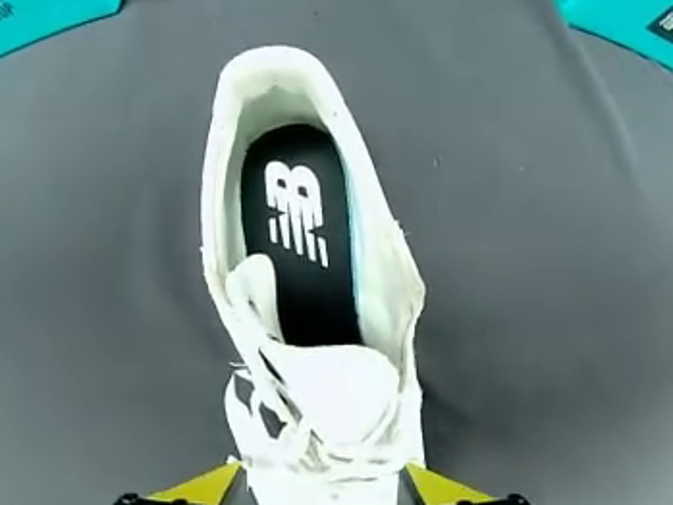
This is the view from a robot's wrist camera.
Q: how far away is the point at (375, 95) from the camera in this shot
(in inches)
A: 10.6
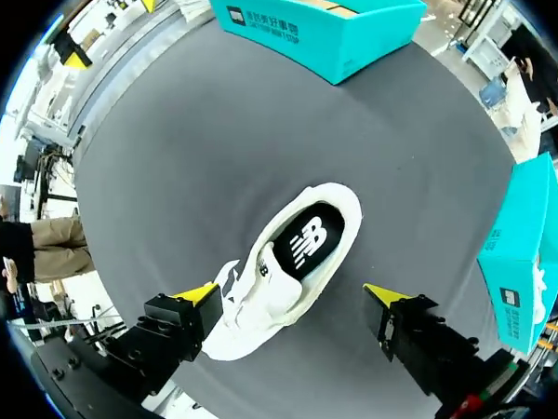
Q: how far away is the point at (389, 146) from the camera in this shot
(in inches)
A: 9.8
